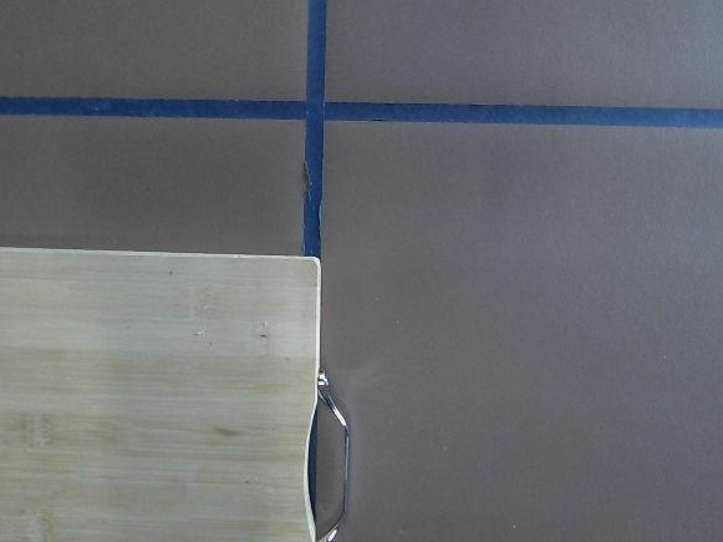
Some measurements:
Input: Does pixel (508, 142) fall at a range of less than 60 cm from the camera? (yes/no)
Output: yes
Input: Quick one: depth of pixel (317, 156)? [cm] Roughly is fine.
Output: 32
Input: I want to know how far pixel (268, 299) is from the camera. [cm] Roughly is fine.
Output: 32
Input: Could you check if pixel (415, 33) is closer to the camera than 18 cm? (yes/no)
Output: no
Input: In this image, is pixel (103, 133) over 50 cm away from the camera? (yes/no)
Output: no
Input: Depth reading at pixel (413, 35)? [cm] Roughly is fine.
Output: 32
